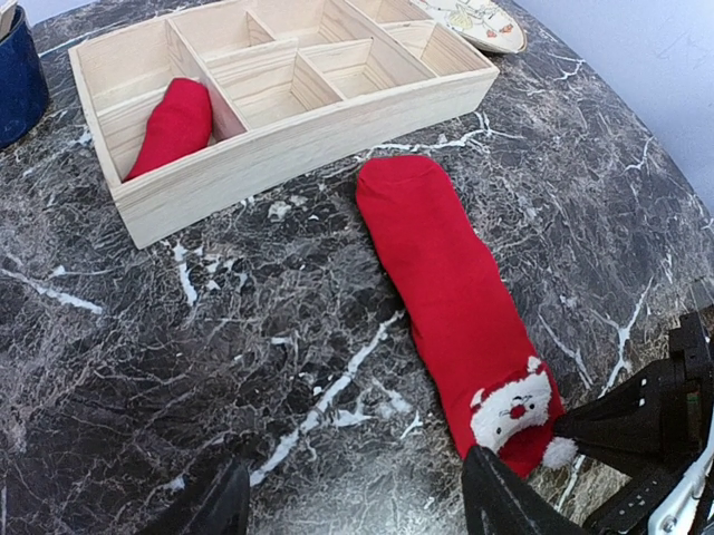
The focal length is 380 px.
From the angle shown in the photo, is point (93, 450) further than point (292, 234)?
No

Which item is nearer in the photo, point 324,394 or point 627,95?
point 324,394

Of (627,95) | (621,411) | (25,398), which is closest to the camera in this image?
(25,398)

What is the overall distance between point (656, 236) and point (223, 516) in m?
0.471

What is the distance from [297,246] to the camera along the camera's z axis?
22.8cm

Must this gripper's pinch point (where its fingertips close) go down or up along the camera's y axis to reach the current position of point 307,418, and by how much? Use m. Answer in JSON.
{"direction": "down", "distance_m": 0.025}

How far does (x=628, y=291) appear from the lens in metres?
0.286

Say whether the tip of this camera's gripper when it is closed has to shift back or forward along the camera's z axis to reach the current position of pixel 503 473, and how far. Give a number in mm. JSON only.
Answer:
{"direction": "back", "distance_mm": 19}

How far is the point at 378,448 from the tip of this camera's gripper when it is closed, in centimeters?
10.8

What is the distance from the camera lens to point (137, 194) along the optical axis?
165 mm

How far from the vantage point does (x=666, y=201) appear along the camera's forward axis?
0.380 m

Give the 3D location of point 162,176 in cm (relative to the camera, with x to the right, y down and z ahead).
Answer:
(-9.0, -4.5, 16.7)

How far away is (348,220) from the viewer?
244 millimetres

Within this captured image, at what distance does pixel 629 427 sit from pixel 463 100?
0.276m

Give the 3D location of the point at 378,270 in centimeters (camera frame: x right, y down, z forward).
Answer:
(1.9, 0.1, 23.4)

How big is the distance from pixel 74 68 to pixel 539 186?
1.242ft

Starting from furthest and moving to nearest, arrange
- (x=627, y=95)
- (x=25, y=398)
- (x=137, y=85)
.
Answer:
1. (x=627, y=95)
2. (x=137, y=85)
3. (x=25, y=398)

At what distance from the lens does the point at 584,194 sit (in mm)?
324

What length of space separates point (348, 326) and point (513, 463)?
130 millimetres

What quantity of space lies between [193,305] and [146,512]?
115 millimetres

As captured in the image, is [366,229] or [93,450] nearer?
[93,450]

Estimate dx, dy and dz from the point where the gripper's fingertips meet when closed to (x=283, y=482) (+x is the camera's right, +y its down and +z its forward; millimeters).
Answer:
(-34, 55, 80)

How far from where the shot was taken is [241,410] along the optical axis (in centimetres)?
18.1

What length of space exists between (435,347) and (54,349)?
0.217m

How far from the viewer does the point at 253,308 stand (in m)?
0.206

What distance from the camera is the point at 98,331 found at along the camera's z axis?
0.178 metres

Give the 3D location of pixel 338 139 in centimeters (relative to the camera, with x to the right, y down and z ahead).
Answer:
(-0.6, -8.4, 24.1)
